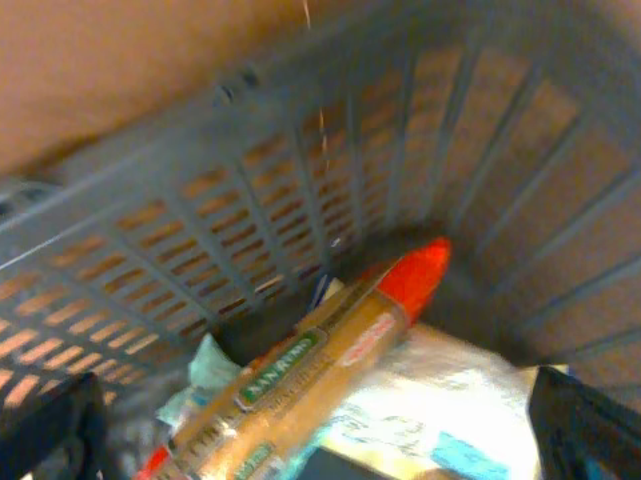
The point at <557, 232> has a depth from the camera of 26.9cm.
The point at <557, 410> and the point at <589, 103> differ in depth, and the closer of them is the point at <557, 410>.
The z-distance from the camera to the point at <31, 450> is 7.2cm.
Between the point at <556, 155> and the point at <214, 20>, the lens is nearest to the point at <214, 20>.
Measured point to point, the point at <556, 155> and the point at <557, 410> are 19.6cm apart.
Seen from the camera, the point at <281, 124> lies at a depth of 23.3cm.
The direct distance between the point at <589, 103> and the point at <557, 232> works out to 8.9cm.
